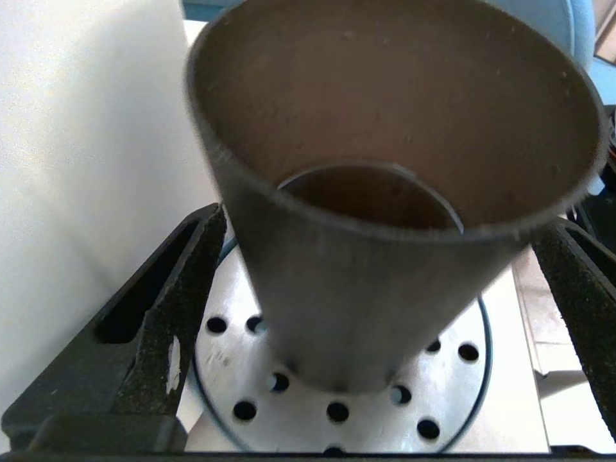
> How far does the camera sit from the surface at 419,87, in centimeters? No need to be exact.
Approximately 12 centimeters.
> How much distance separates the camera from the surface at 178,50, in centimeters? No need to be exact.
Looks like 13 centimeters.
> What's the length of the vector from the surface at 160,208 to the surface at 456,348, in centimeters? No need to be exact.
12 centimeters or so.
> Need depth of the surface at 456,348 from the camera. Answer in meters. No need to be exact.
It's roughly 0.16 meters from the lens.
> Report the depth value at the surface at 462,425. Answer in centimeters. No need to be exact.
15 centimeters from the camera.
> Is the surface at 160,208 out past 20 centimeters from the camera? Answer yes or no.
no
